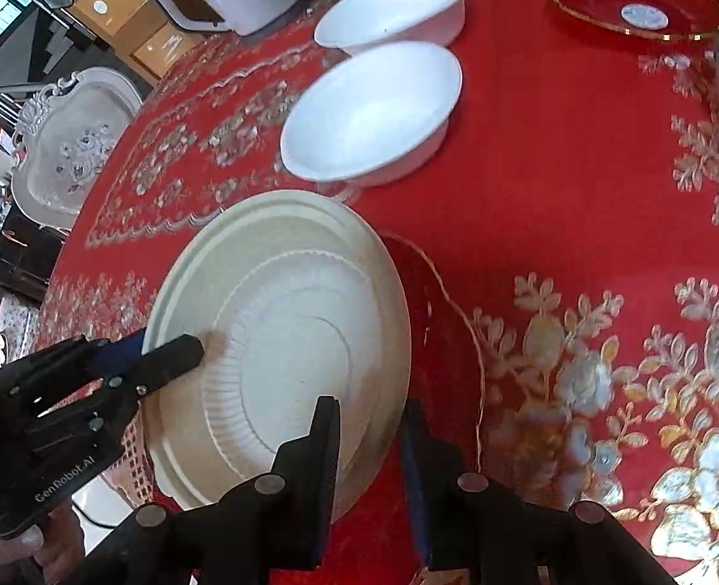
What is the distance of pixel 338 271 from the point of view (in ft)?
0.559

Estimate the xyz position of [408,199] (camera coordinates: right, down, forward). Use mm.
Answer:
(32, -60, 247)

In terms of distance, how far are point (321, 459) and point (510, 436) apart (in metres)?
0.110

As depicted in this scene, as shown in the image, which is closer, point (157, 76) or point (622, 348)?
point (622, 348)

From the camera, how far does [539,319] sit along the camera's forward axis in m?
0.179

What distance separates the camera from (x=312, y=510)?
0.075 meters

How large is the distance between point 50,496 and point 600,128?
0.345 meters

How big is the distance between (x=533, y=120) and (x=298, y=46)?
0.362m

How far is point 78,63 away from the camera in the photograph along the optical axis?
247.0cm

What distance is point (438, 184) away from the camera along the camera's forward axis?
24.1 centimetres

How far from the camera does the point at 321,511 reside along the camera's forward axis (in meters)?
0.076

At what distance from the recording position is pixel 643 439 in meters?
0.132

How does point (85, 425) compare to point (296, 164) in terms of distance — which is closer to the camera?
point (85, 425)

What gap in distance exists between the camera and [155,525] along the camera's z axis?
0.206 feet

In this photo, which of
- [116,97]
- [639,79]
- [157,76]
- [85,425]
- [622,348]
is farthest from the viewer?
[157,76]

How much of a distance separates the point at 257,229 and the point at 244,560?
0.150 metres

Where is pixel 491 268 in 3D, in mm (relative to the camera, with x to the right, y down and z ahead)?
(70, -13, 202)
